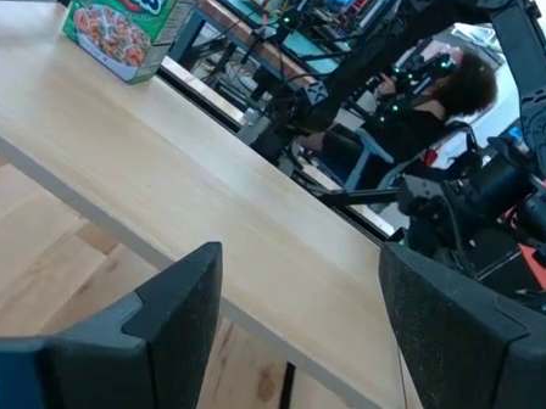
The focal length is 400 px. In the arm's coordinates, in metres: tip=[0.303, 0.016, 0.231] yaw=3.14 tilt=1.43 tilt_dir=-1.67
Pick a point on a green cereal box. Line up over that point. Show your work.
Green cereal box: at (131, 5)
Where the gripper would land: below the image
Gap right in the image ≈ -0.125 m
Gap up in the image ≈ 0.253 m
Image right, in the arm's axes = (cos(yaw), sin(yaw)) = (cos(3.14), sin(3.14)) = (-1.000, 0.002)
Image up, in the arm's axes = (-sin(yaw), cos(yaw)) = (-0.002, -1.000)
Move = gap right × image right + gap up × image up = -0.125 × (-1.000, 0.002) + 0.253 × (-0.002, -1.000) = (0.124, -0.253) m
New position = tip + move = (0.303, 0.016) + (0.124, -0.253) = (0.427, -0.237) m
Distance to move = √(0.124² + (-0.253)²) = 0.282 m
Lined up before moving (within 0.02 m)? 0.282 ≥ 0.02, so no
